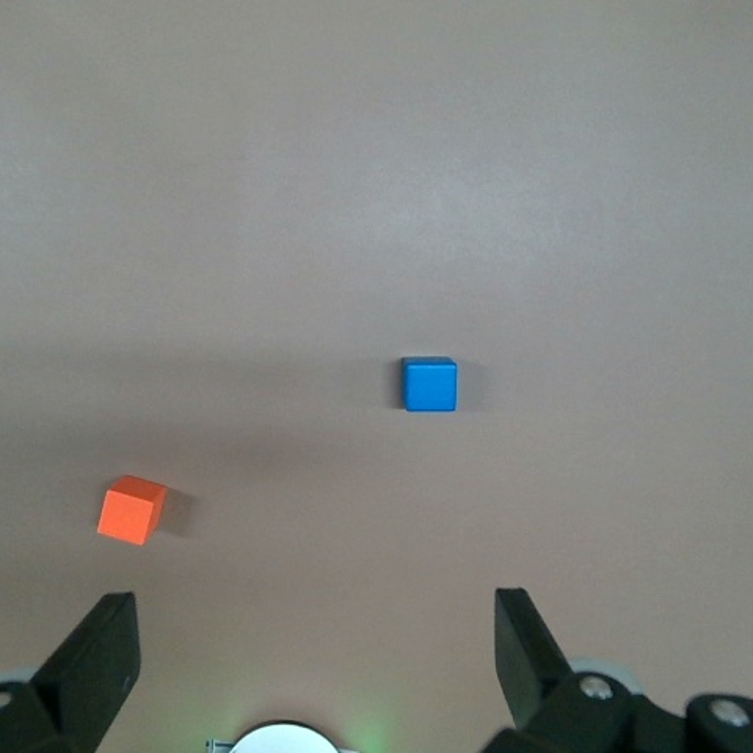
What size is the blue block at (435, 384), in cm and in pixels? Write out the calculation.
Real size ≈ 5.1 cm
Edges: (403, 386), (455, 383)
Size in the image = √((455 - 403)² + (386 - 383)²) = 52 px
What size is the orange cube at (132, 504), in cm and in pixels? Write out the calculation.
Real size ≈ 6.6 cm
Edges: (124, 541), (139, 478)
Size in the image = √((139 - 124)² + (541 - 478)²) = 65 px
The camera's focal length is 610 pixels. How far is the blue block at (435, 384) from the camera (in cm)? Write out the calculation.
Depth = focal length × real size / size in the image = 610 × 5.1 / 52 = 59.8 cm
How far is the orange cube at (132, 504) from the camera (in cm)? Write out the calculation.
Depth = focal length × real size / size in the image = 610 × 6.6 / 65 = 61.9 cm
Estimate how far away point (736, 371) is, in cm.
64.9
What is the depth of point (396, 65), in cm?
59.4
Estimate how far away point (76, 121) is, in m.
0.601
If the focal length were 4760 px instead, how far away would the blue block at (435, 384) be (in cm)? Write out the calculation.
Depth = focal length × real size / size in the image = 4760 × 5.1 / 52 = 466.8 cm
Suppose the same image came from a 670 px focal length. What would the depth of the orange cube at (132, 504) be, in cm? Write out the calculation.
Depth = focal length × real size / size in the image = 670 × 6.6 / 65 = 68.0 cm
